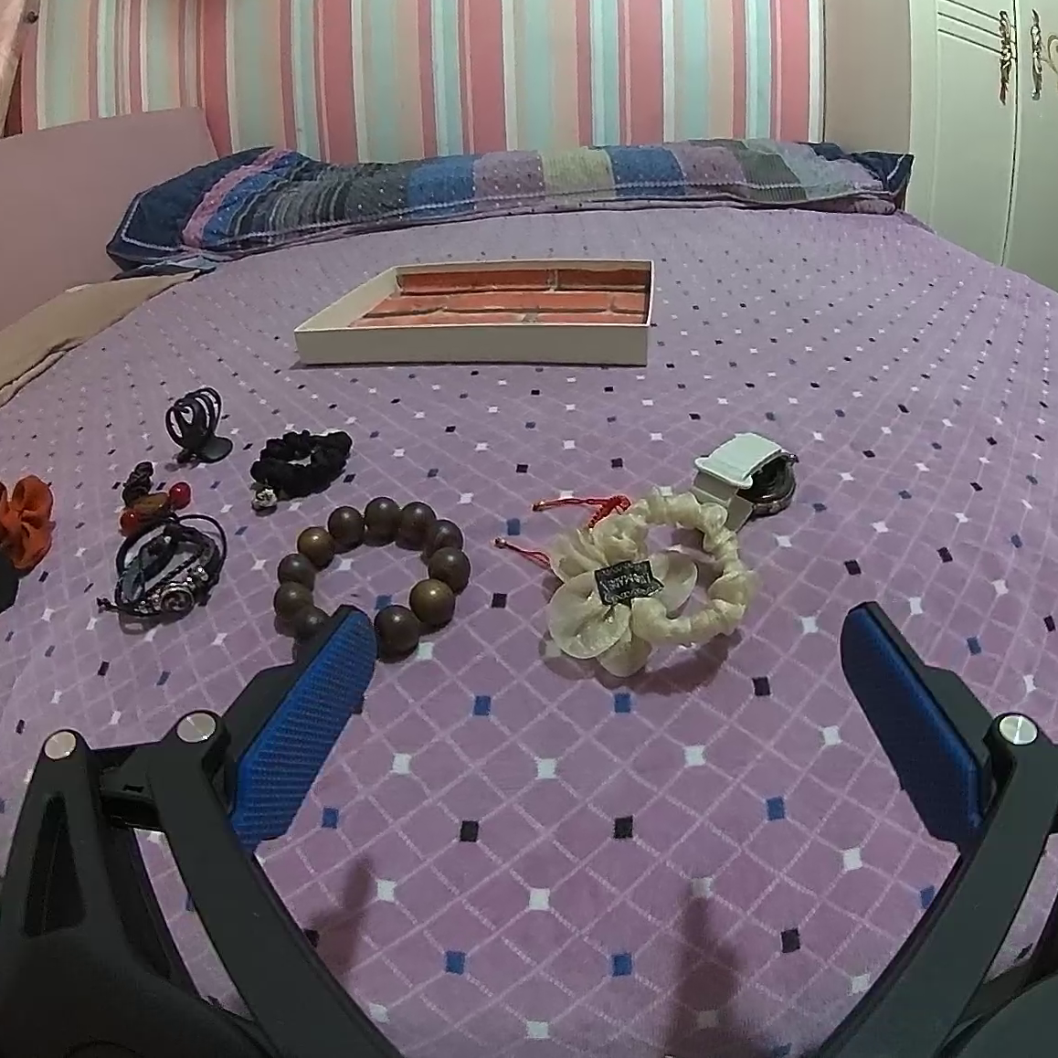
### Looking at the cream flower scrunchie, how wide is it in mm?
About 85 millimeters

### How far is the cream flower scrunchie from where the picture was taken in mm?
About 207 millimeters

